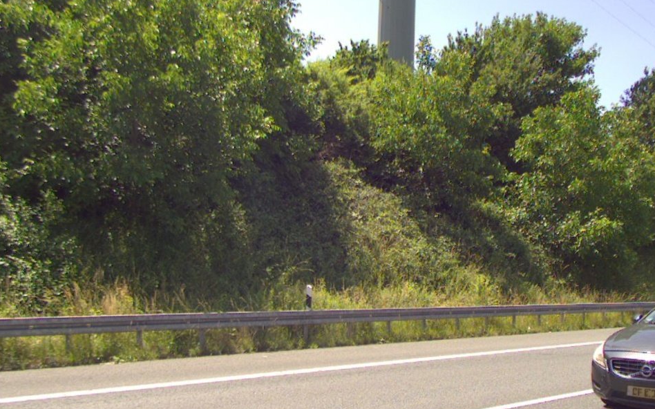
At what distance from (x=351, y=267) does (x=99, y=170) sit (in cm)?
781

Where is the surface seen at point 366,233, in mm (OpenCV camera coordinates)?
(1307, 948, 23013)

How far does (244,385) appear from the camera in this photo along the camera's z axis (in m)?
9.31

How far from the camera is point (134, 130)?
1974 centimetres

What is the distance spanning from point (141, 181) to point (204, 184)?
2049 mm

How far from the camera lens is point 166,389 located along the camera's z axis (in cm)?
895

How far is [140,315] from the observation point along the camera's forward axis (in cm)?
1284

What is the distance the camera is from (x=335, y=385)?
9251 mm

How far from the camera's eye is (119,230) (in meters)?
19.0

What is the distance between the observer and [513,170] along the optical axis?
32.2 metres

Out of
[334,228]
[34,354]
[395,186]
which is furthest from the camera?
[395,186]

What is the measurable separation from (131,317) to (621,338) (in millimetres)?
8696

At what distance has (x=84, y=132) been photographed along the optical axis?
18639 mm

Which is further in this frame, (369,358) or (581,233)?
(581,233)

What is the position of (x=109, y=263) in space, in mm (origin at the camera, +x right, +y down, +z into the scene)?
(-5501, 1437, 17284)

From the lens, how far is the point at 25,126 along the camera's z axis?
826 inches

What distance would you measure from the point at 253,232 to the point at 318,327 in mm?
5629

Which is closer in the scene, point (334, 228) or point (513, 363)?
point (513, 363)

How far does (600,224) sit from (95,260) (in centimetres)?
1957

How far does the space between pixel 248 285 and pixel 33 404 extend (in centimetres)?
1049

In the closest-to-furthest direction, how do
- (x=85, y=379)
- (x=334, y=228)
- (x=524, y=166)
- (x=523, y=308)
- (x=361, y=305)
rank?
1. (x=85, y=379)
2. (x=361, y=305)
3. (x=523, y=308)
4. (x=334, y=228)
5. (x=524, y=166)

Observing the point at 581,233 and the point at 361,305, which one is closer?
the point at 361,305

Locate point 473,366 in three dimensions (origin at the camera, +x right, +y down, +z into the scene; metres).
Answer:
(2.50, 2.67, 11.51)
